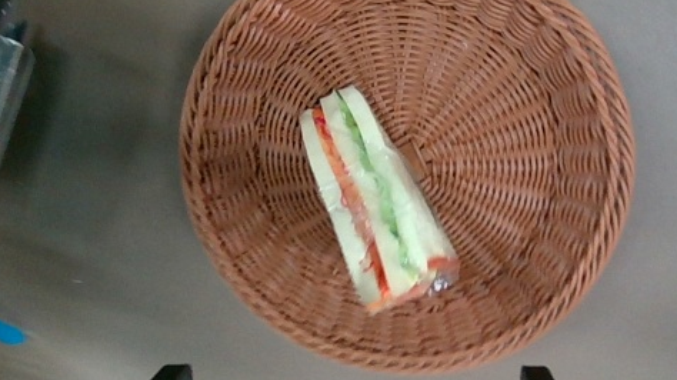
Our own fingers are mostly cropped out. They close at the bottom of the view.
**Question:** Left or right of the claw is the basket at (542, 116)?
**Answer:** I'm going with right.

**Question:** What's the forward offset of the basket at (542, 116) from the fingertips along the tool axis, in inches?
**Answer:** 9.0 inches in the pointing direction.

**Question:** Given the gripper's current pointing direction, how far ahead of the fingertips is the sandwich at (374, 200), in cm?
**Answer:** Something like 16.5 centimeters.

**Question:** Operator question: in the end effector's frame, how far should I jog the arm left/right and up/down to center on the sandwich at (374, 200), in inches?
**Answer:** Move 0.1 inches left and 0.9 inches up.

